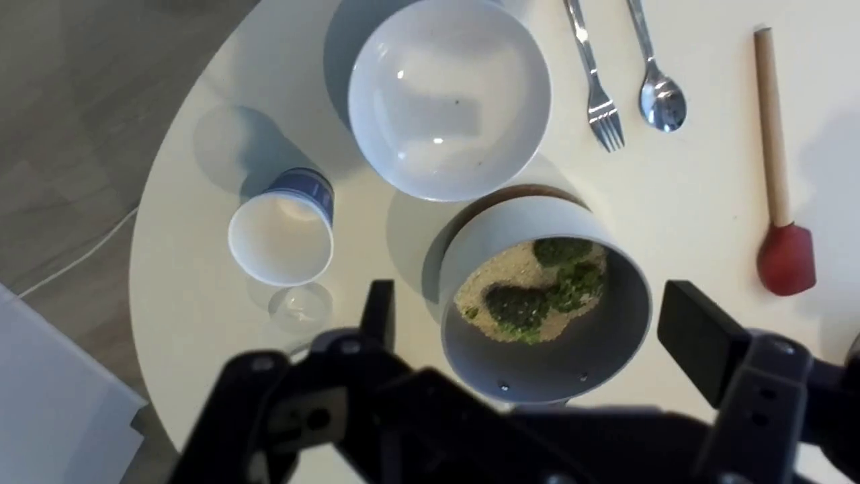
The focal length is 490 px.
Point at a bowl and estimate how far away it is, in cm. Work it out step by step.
Position in the image: (449, 99)
Edge pixels: (348, 100), (550, 100)
Apparent span = 550 - 348 = 202 px
Physical span ≈ 18.0 cm
Depth = focal length · physical span / apparent span = 490 · 18.0 / 202 = 43.7 cm
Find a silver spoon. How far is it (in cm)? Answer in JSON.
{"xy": [661, 99], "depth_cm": 48.5}
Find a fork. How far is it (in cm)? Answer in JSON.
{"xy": [605, 122], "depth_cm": 49.2}
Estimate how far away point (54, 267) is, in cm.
135.0
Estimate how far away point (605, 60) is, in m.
0.470
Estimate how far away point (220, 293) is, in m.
0.571
